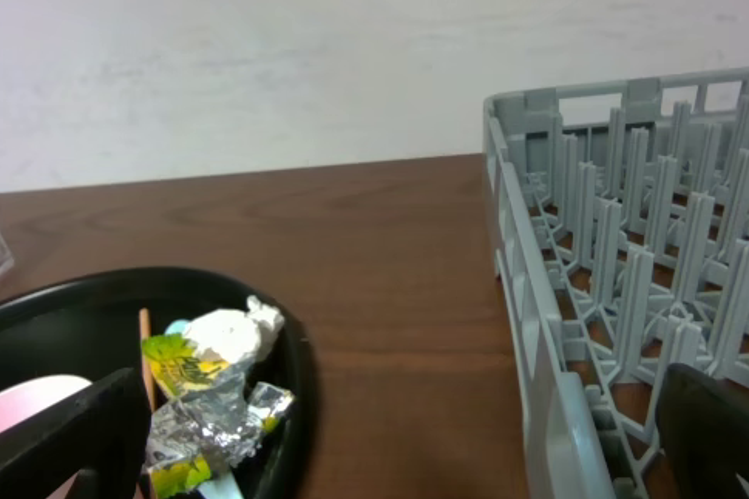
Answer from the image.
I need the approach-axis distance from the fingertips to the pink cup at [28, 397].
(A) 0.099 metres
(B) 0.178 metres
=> A
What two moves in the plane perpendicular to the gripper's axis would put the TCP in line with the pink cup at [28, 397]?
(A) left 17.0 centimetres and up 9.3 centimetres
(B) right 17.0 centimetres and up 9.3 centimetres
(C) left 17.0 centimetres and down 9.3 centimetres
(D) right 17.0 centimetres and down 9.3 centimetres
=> C
